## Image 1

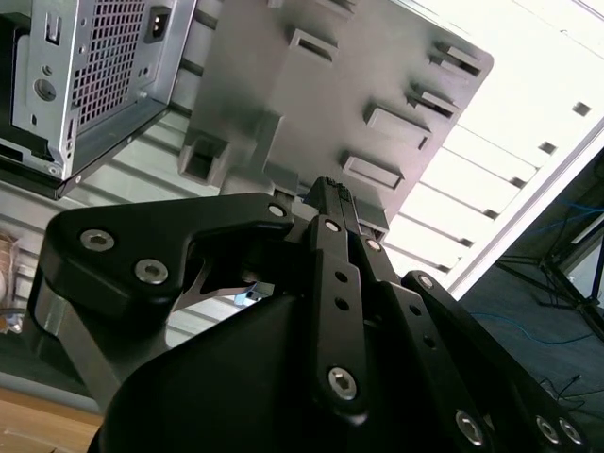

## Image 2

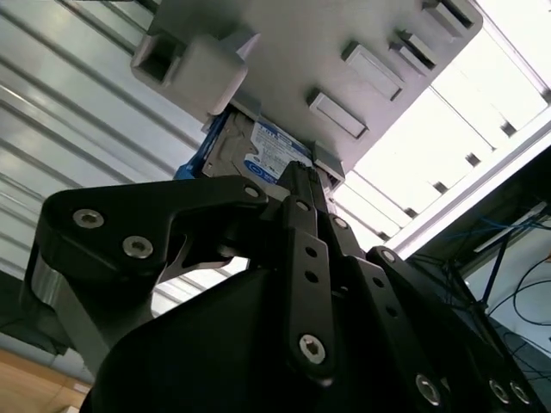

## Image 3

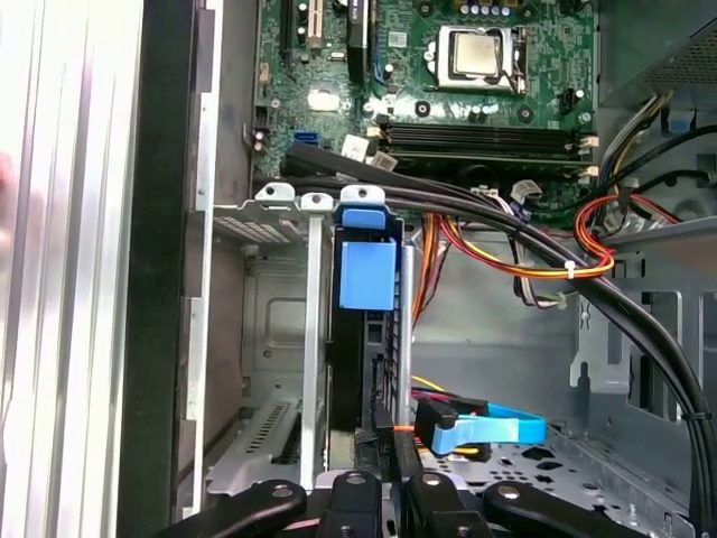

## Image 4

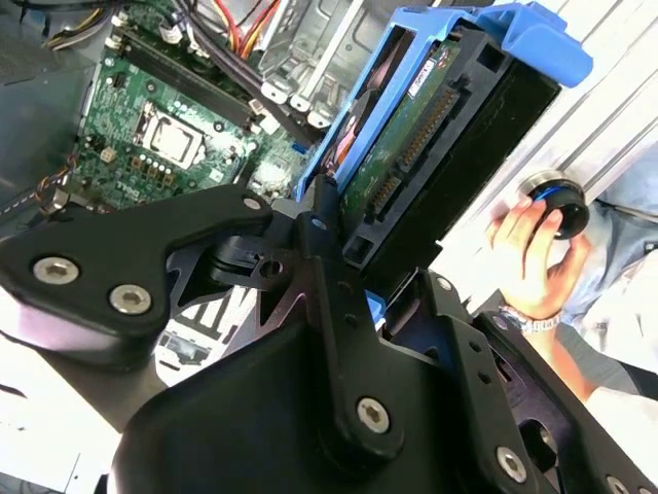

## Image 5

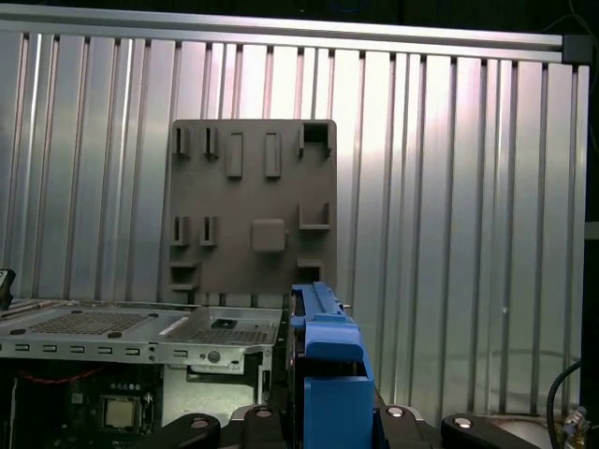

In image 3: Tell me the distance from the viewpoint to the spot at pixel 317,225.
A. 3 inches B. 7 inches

B

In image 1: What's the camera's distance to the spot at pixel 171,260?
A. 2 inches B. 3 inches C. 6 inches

B

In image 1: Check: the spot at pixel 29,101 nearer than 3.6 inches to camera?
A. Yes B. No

B

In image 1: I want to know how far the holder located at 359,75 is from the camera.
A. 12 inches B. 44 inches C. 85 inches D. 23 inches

A

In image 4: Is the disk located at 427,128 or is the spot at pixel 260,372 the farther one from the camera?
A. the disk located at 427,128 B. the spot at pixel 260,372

A

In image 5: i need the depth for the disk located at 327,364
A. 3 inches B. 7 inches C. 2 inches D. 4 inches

D

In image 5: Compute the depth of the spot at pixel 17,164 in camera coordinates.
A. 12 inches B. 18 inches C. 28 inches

B

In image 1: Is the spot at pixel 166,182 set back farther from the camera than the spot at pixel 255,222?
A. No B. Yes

B

